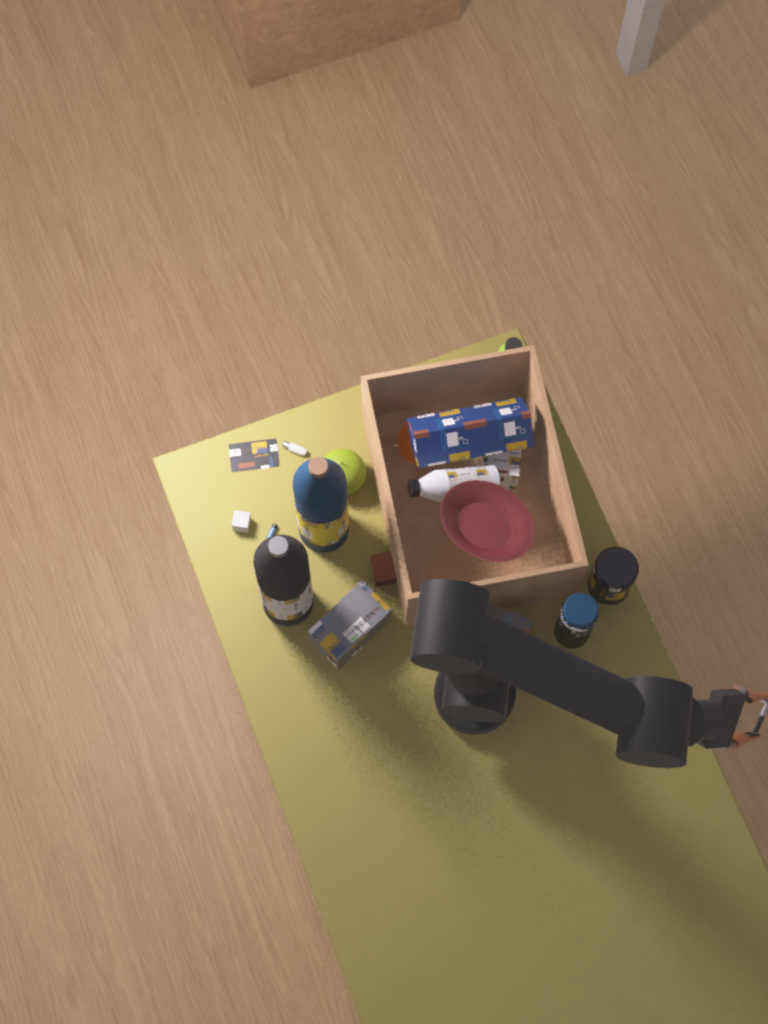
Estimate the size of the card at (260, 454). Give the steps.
True size ≈ 8.3 cm
Edge pixels: (230, 458), (277, 452)
Size in the image = √((277 - 230)² + (458 - 452)²) = 47 px
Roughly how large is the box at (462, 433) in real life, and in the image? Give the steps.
True size ≈ 20.6 cm
Edge pixels: (411, 443), (531, 421)
Size in the image = √((531 - 411)² + (443 - 421)²) = 122 px
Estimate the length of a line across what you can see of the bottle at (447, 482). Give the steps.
True size ≈ 15.6 cm
Edge pixels: (409, 494), (496, 468)
Size in the image = √((496 - 409)² + (494 - 468)²) = 91 px
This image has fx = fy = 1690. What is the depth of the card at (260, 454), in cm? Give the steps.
Depth = focal length × true size / size in the image = 1690 × 8.3 / 47 = 298.4 cm
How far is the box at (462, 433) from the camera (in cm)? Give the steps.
Depth = focal length × true size / size in the image = 1690 × 20.6 / 122 = 285.4 cm
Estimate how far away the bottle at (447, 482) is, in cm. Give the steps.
Depth = focal length × true size / size in the image = 1690 × 15.6 / 91 = 289.7 cm
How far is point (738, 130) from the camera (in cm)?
416.7
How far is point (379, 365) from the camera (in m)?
3.953
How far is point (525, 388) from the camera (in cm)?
298.7
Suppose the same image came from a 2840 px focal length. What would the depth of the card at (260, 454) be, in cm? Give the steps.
Depth = focal length × true size / size in the image = 2840 × 8.3 / 47 = 501.5 cm
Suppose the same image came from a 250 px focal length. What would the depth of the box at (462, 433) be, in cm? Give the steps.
Depth = focal length × true size / size in the image = 250 × 20.6 / 122 = 42.2 cm
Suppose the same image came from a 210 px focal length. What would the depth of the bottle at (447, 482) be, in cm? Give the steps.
Depth = focal length × true size / size in the image = 210 × 15.6 / 91 = 36.0 cm
